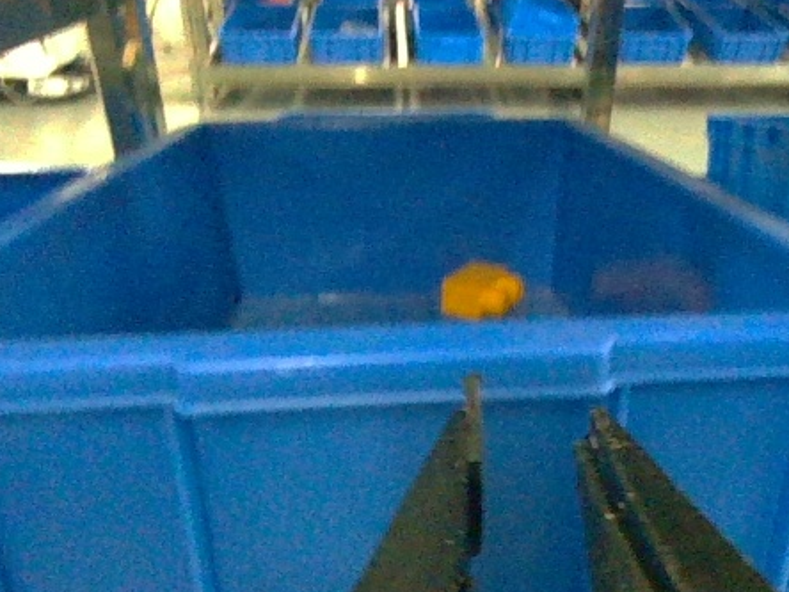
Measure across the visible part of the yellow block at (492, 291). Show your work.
Actual size ≈ 7.5 cm
Edge pixels: (441, 291), (525, 291)
Size in pixels = 525 - 441 = 84 px
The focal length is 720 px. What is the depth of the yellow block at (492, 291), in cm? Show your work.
Depth = focal length · actual size / size in pixels = 720 · 7.5 / 84 = 64.3 cm
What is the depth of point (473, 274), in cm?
65.9
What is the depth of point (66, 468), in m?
0.210
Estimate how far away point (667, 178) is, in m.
0.424
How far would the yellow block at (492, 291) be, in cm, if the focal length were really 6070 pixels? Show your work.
Depth = focal length · actual size / size in pixels = 6070 · 7.5 / 84 = 542.0 cm
